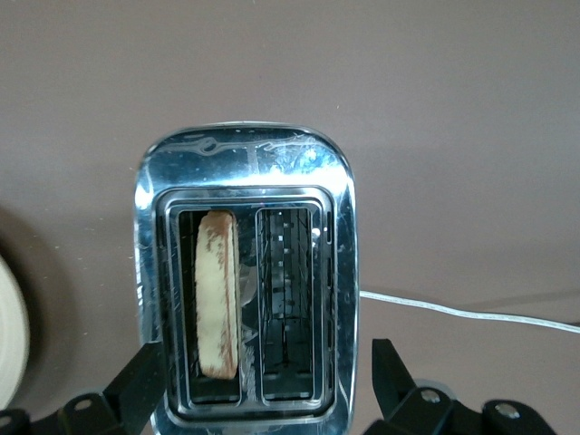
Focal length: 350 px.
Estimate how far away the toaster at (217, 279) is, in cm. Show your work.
True size ≈ 14.9 cm
Opposite edges: (137, 281), (357, 276)
Size in the image = √((357 - 137)² + (281 - 276)²) = 220 px
Depth = focal length · true size / size in the image = 350 · 14.9 / 220 = 23.7 cm
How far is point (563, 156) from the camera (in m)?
0.42
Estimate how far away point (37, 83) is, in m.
0.38
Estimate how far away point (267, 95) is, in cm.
39.5
